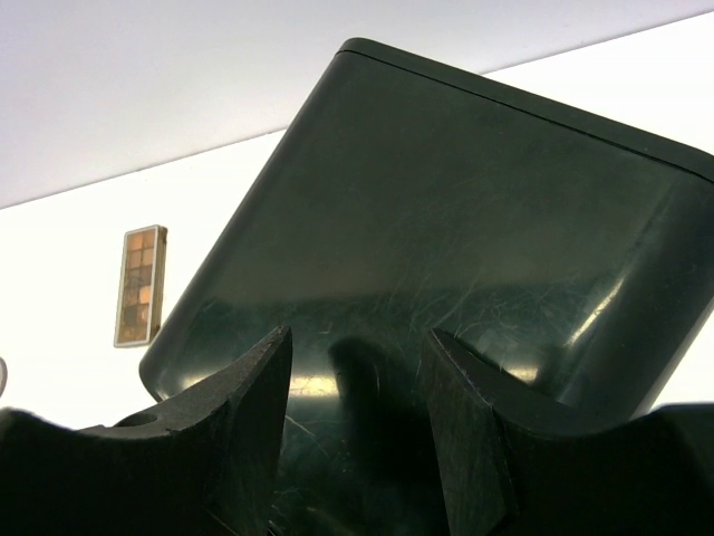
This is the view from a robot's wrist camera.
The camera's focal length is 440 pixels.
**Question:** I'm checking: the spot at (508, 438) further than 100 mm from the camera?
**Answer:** Nope

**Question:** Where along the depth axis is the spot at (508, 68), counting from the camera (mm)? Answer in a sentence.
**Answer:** The spot at (508, 68) lies at roughly 369 mm from the camera.

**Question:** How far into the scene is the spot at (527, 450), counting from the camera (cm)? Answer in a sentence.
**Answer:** Measured from the camera, the spot at (527, 450) is 5.6 cm away.

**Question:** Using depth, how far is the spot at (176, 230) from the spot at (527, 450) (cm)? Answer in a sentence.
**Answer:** Between the spot at (176, 230) and the spot at (527, 450), the distance is 47.3 cm.

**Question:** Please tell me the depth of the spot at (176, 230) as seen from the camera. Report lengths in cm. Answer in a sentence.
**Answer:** The distance between the lens and the spot at (176, 230) is 46.9 cm.

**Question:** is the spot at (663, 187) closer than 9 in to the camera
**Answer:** Yep

